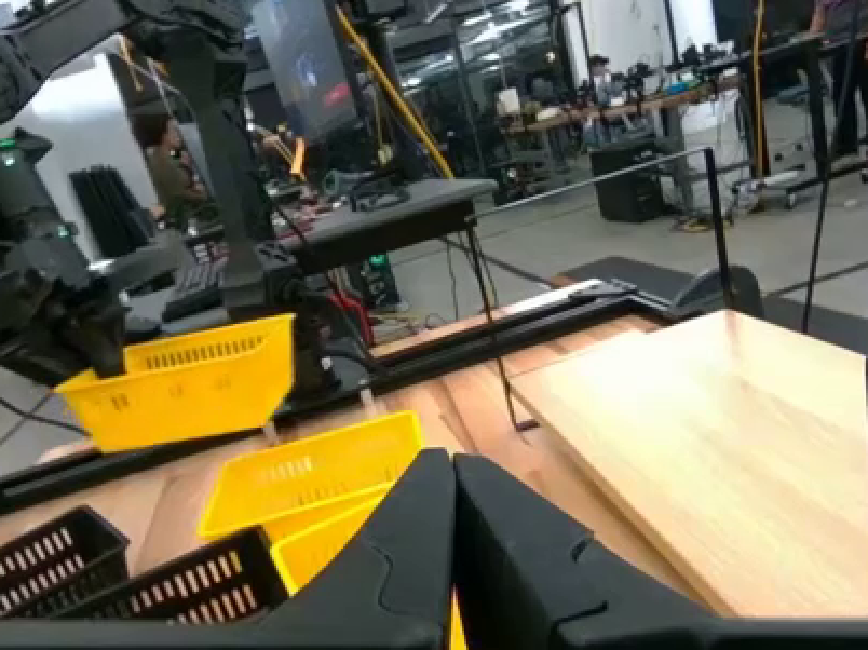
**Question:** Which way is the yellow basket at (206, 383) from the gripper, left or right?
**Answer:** left

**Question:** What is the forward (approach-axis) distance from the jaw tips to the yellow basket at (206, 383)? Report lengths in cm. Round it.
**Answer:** 38 centimetres

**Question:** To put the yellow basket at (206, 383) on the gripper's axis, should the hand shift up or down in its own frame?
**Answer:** down

